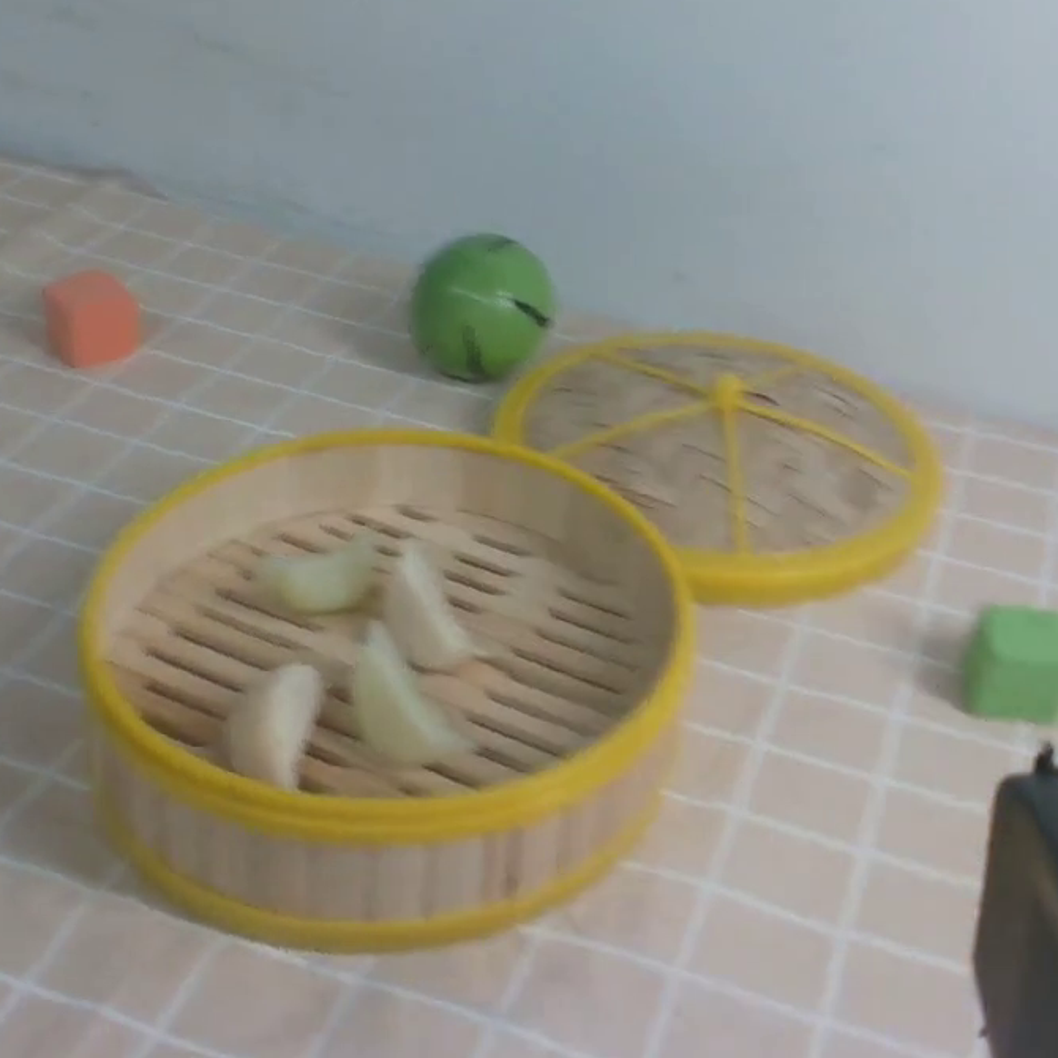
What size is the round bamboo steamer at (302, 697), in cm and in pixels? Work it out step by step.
Actual size ≈ 20.3 cm
Edge pixels: (92, 718), (691, 659)
Size in the image = √((691 − 92)² + (718 − 659)²) = 602 px
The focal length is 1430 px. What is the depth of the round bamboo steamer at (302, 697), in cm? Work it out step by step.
Depth = focal length × actual size ÷ size in the image = 1430 × 20.3 ÷ 602 = 48.2 cm
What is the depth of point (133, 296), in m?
0.824
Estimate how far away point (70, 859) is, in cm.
49.8
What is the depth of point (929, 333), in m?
0.757
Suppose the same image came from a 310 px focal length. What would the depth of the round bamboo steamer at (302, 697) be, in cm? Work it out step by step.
Depth = focal length × actual size ÷ size in the image = 310 × 20.3 ÷ 602 = 10.5 cm
